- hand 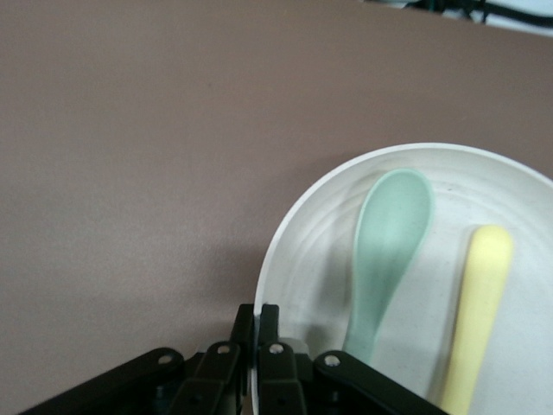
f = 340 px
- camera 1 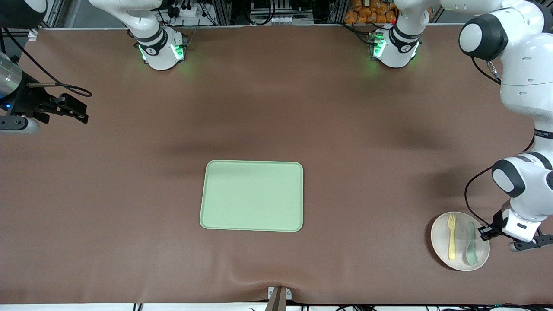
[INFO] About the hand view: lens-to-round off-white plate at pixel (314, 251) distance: 181 mm
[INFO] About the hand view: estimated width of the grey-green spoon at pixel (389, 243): 31 mm
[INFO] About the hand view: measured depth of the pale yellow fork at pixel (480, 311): 177 mm
